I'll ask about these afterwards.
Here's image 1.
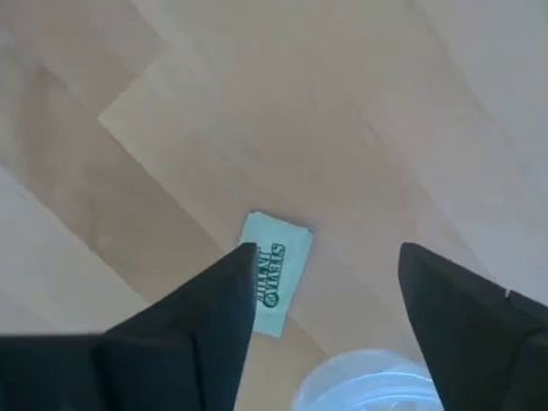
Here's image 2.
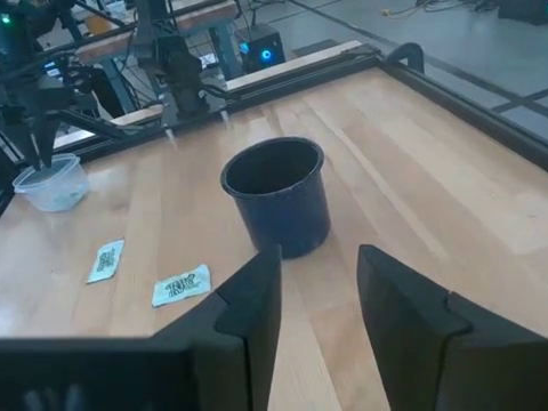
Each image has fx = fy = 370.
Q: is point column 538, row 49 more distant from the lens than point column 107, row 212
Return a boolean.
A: True
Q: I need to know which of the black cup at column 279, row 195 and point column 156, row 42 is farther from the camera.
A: point column 156, row 42
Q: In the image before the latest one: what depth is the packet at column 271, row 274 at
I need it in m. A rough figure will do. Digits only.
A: 0.19
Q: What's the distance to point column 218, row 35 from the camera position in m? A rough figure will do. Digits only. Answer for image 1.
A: 0.16
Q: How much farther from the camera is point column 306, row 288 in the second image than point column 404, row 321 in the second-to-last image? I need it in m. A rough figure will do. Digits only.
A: 0.15
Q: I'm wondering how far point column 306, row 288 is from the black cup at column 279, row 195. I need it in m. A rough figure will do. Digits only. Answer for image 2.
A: 0.09
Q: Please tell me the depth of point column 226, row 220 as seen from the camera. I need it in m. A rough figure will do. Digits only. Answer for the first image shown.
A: 0.18
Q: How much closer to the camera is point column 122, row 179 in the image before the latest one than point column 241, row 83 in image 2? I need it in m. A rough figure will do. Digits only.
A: 0.63
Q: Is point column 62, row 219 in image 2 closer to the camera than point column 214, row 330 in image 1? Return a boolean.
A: False
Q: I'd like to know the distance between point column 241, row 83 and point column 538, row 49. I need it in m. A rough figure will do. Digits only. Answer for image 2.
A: 2.81
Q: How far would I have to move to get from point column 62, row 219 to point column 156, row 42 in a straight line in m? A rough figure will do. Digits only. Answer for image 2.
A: 0.32
